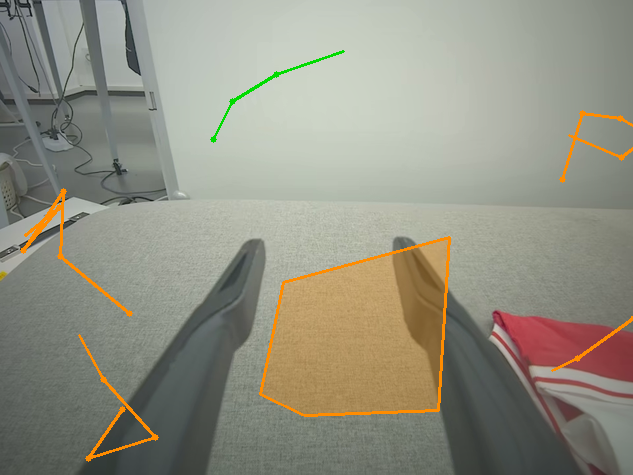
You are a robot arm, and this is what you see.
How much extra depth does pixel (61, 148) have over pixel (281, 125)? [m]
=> 0.989 meters
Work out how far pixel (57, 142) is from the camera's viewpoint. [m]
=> 1.567 meters
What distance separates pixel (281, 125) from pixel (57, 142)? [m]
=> 1.646 meters
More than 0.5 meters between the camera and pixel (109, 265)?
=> no
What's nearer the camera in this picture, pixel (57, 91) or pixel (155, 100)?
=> pixel (155, 100)
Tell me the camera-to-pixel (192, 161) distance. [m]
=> 0.557 meters
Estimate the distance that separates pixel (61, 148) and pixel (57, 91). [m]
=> 0.725 meters
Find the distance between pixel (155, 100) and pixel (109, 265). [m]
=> 0.320 meters
